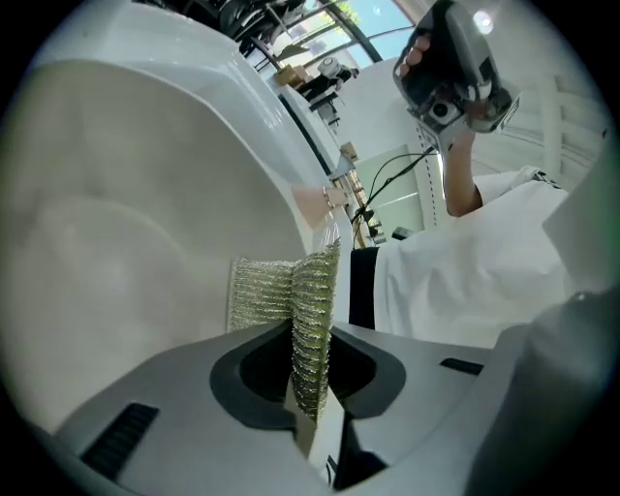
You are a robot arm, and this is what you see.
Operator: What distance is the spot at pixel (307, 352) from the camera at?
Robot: roughly 8 cm
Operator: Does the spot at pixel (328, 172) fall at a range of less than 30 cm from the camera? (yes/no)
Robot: no
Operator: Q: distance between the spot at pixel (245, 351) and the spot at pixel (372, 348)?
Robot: roughly 6 cm
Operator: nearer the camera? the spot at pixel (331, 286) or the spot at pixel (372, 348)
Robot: the spot at pixel (372, 348)
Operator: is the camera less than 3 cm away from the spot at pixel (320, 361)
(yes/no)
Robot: no
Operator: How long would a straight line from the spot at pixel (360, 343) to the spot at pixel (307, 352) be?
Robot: roughly 3 cm
